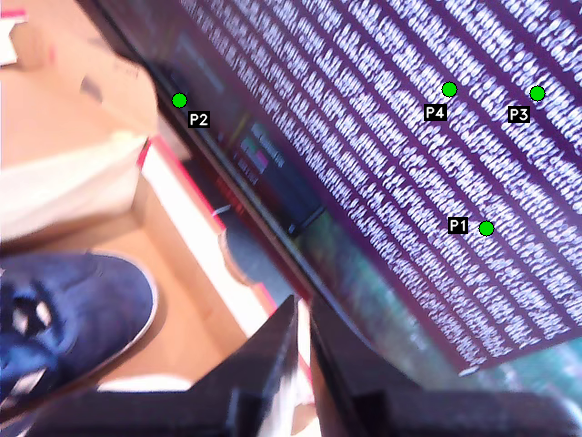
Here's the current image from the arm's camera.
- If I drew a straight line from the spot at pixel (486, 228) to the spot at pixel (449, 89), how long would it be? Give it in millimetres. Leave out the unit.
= 64
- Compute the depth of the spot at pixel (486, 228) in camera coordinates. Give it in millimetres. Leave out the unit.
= 187
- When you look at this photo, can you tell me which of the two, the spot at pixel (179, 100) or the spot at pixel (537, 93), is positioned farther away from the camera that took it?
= spot at pixel (179, 100)
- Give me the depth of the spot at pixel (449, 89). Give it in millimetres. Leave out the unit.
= 176
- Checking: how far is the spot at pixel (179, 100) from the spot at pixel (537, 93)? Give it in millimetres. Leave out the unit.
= 221
